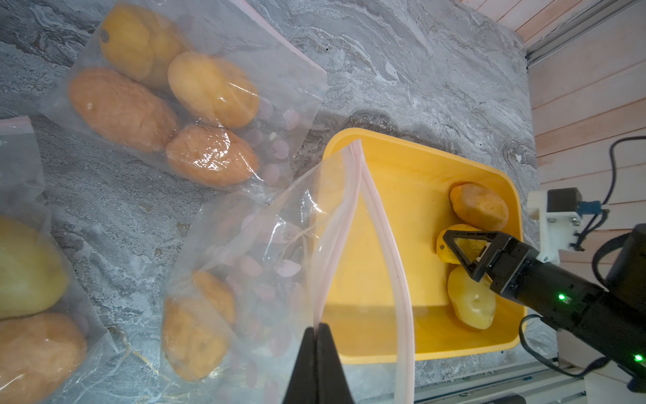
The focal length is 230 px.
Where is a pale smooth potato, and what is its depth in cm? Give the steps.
Position in the image: (131, 116)
Endpoints: (106, 138), (135, 82)
Apparent span = sqrt((135 - 106)^2 + (138 - 82)^2) = 63 px
Physical span ≈ 5.6 cm
Depth = focal length * physical span / apparent span = 230 * 5.6 / 63 = 20.4 cm
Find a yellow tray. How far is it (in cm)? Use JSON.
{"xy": [416, 173], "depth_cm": 36.7}
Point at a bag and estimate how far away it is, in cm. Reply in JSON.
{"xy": [187, 87], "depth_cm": 20.4}
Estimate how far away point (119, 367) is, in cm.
22.1
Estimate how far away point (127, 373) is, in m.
0.223
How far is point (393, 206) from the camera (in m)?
0.358
